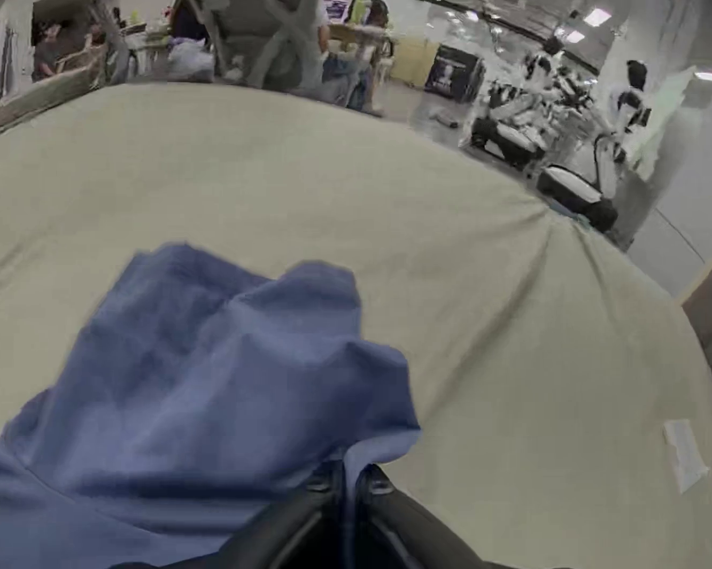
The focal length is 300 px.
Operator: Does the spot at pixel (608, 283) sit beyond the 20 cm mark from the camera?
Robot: yes
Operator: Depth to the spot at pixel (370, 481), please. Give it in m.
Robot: 0.081 m
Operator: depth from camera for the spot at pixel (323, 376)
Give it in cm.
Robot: 11.6 cm
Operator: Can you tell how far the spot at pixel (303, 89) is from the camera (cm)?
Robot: 91.7 cm
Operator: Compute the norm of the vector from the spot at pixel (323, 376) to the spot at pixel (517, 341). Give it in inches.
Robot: 6.9 in
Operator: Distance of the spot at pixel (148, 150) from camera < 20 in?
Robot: yes
